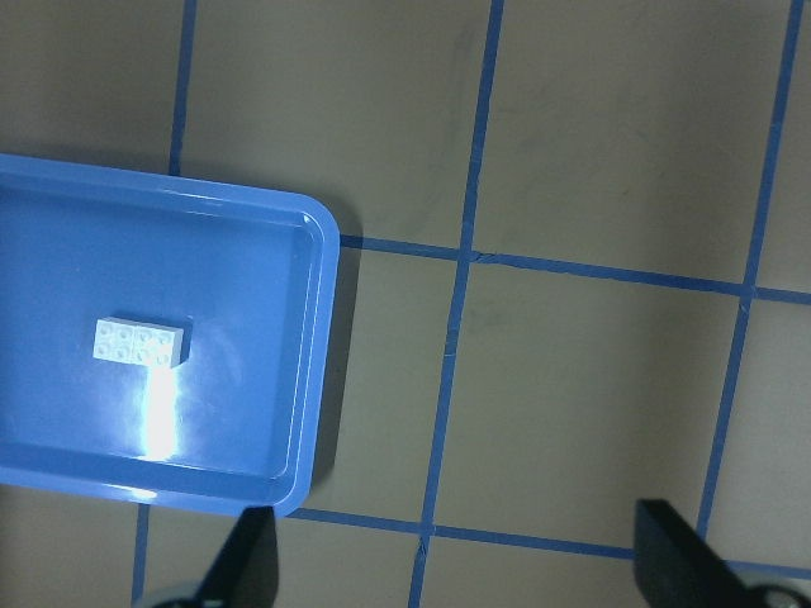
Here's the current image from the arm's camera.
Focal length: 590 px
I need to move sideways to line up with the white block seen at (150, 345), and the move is 22.2 centimetres to the left.
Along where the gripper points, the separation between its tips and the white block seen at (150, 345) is 31.7 centimetres.
